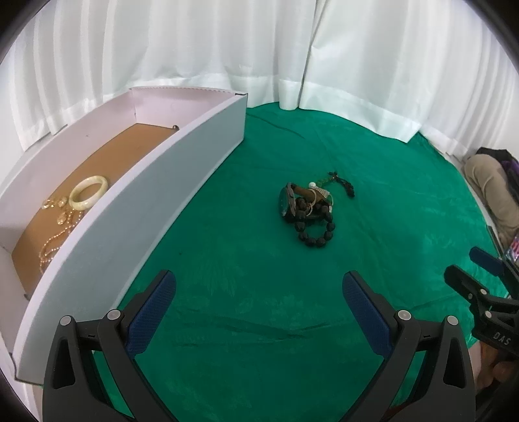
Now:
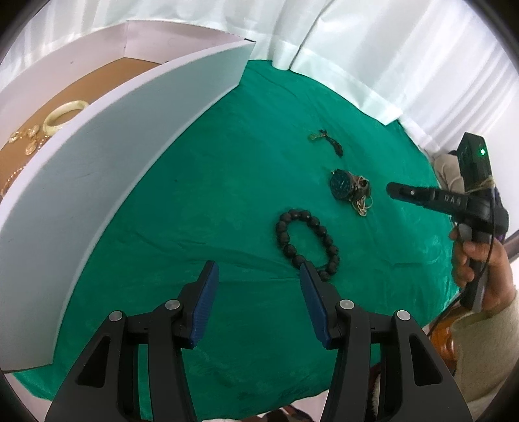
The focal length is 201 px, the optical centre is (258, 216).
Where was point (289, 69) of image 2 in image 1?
[298, 107]
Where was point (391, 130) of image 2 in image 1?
[413, 146]
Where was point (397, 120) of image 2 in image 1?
[419, 133]
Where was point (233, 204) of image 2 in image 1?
[229, 272]
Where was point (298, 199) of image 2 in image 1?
[297, 258]
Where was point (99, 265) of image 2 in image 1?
hidden
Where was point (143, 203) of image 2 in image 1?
[152, 273]
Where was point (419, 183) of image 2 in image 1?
[448, 201]
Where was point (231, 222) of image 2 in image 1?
[226, 289]
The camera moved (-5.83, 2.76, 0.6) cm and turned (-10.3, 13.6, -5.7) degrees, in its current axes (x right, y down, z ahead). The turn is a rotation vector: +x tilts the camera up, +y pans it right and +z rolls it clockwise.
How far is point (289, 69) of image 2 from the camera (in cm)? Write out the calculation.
Match in image 1: (298, 107)
Lens distortion: too large to triangulate
Depth ≈ 48.0 cm
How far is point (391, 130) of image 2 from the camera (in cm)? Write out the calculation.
Match in image 1: (413, 146)
Lens distortion: too large to triangulate
Depth ≈ 58.8 cm
